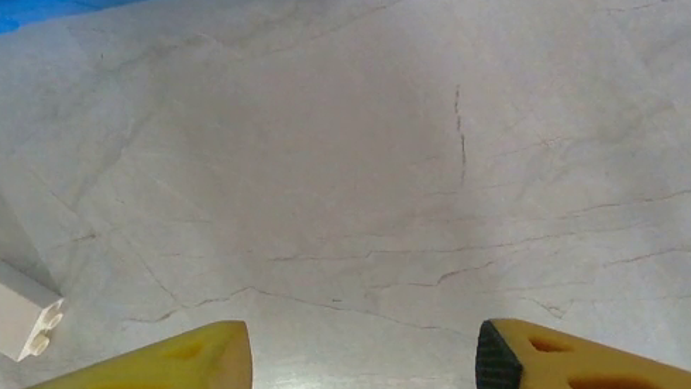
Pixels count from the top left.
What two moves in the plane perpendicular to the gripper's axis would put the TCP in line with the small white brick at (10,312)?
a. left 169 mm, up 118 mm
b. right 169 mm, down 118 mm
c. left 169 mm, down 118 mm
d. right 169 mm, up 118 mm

c.

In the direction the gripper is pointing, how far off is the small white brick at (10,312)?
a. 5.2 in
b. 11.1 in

a.

